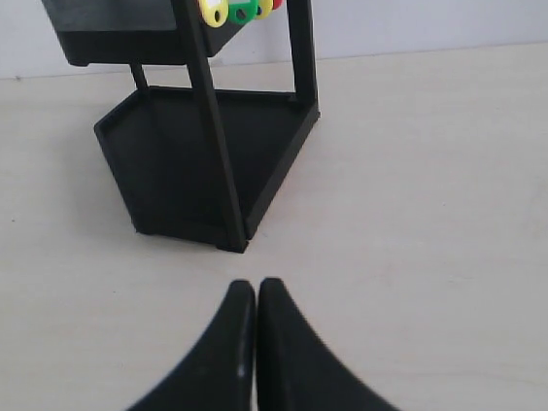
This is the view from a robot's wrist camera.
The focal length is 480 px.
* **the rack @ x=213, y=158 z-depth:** 32.9 centimetres
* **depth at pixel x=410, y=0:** 59.6 centimetres
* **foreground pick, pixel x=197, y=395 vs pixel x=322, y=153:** pixel x=197, y=395
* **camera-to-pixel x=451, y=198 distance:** 40.1 centimetres
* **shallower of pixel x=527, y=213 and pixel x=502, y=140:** pixel x=527, y=213
